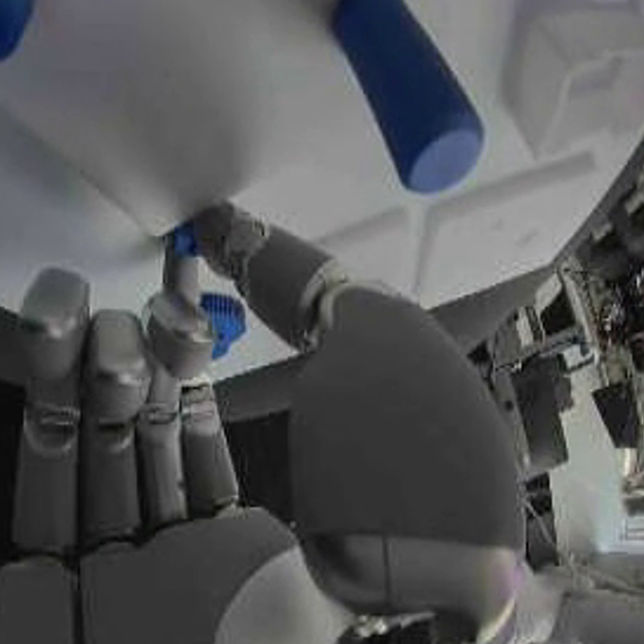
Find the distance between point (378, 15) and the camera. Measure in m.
0.052
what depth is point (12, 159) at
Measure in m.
0.062
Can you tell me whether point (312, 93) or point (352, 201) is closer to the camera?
point (312, 93)
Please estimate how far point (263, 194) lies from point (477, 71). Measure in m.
0.087
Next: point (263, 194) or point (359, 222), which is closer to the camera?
point (263, 194)
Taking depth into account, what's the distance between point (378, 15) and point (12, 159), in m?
0.107
